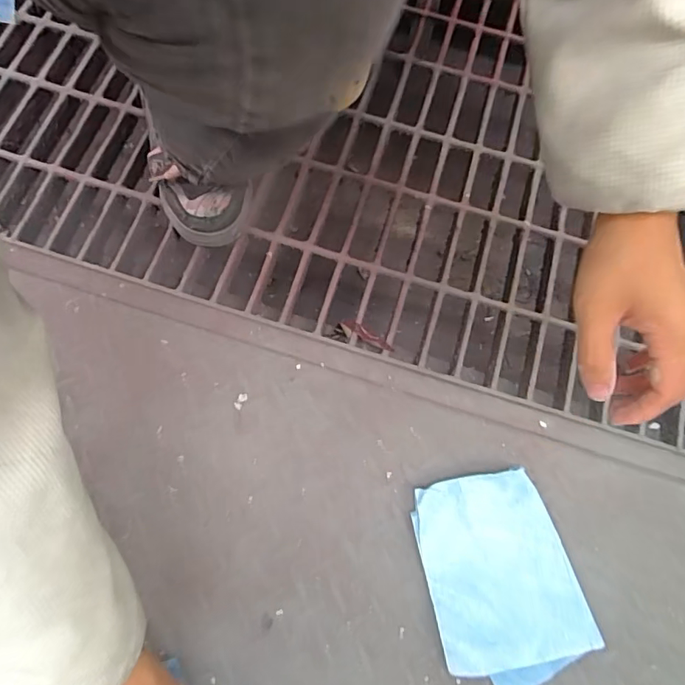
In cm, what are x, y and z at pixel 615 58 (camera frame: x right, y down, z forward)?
(14.9, -15.6, 27.7)

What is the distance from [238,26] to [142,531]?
443 millimetres

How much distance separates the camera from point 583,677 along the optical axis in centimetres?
46.6

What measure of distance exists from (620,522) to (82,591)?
1.612 ft

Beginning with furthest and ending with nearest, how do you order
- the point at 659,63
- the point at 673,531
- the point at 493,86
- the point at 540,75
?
the point at 493,86 → the point at 673,531 → the point at 540,75 → the point at 659,63

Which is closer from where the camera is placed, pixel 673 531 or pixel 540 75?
pixel 540 75

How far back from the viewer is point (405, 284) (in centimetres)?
58.0

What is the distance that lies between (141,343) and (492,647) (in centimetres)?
45.2

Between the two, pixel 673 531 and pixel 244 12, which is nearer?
pixel 244 12

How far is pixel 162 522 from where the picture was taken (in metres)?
0.474

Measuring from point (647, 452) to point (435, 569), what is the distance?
267 millimetres

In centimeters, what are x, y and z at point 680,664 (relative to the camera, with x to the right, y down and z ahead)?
(31.1, 29.8, 47.5)

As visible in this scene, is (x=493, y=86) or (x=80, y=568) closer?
(x=80, y=568)

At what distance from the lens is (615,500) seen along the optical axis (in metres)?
0.523

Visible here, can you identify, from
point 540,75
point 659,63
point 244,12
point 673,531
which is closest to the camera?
point 244,12

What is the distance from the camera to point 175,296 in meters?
0.553

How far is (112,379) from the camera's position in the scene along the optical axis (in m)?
0.515

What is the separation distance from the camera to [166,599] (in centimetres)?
44.9

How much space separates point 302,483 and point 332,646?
0.146 m

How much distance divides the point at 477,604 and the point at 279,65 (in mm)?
465

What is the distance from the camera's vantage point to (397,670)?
0.454m

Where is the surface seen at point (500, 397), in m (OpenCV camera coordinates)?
(0.171, 0.061, 0.550)

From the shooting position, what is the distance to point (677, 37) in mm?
259
